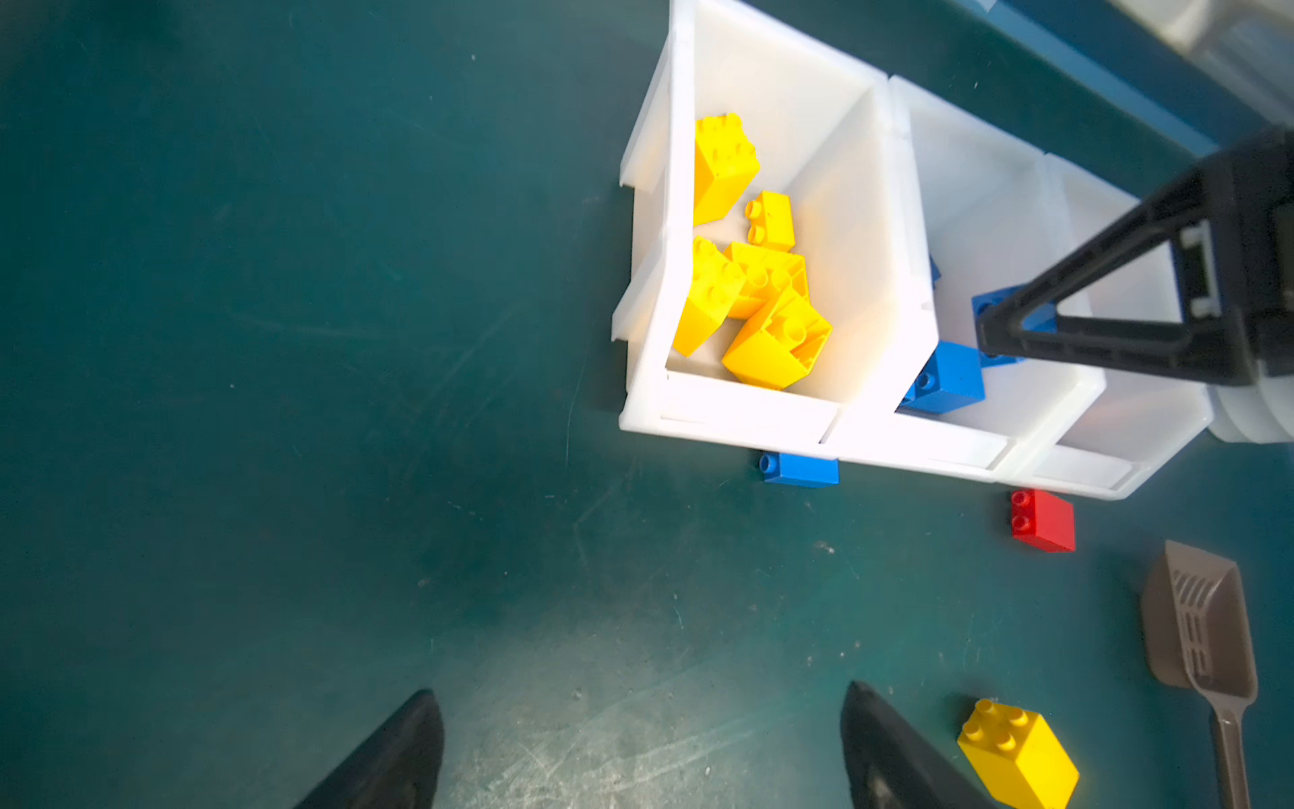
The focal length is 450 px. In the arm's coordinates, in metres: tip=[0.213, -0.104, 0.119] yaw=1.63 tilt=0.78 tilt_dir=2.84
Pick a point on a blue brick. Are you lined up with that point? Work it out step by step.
Blue brick: at (792, 470)
Going straight down, the gripper lands at: (551, 625)
Gap right in the picture: about 0.120 m
Gap up in the picture: about 0.067 m
Picture right, in the arm's axes = (cos(yaw), sin(yaw)) = (cos(1.63), sin(1.63)) = (-0.059, 0.998)
Picture up, in the arm's axes = (-sin(yaw), cos(yaw)) = (-0.998, -0.059)
Move = gap right * picture right + gap up * picture up = 0.120 * (-0.059, 0.998) + 0.067 * (-0.998, -0.059) = (-0.074, 0.116) m
Goal = tip + move = (0.213, -0.104) + (-0.074, 0.116) = (0.139, 0.012) m
Distance to move = sqrt((-0.074)^2 + 0.116^2) = 0.138 m
Lined up (within 0.02 m)? 0.138 >= 0.02, so no
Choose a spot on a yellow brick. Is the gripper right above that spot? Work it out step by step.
Yellow brick: at (725, 153)
Going straight down, the gripper lands at: (551, 625)
Gap right in the picture: about 0.072 m
Gap up in the picture: about 0.211 m
Picture right, in the arm's axes = (cos(yaw), sin(yaw)) = (cos(1.63), sin(1.63)) = (-0.059, 0.998)
Picture up, in the arm's axes = (-sin(yaw), cos(yaw)) = (-0.998, -0.059)
Move = gap right * picture right + gap up * picture up = 0.072 * (-0.059, 0.998) + 0.211 * (-0.998, -0.059) = (-0.215, 0.059) m
Goal = tip + move = (0.213, -0.104) + (-0.215, 0.059) = (-0.002, -0.045) m
Distance to move = sqrt((-0.215)^2 + 0.059^2) = 0.223 m
Lined up (within 0.02 m)? 0.223 >= 0.02, so no
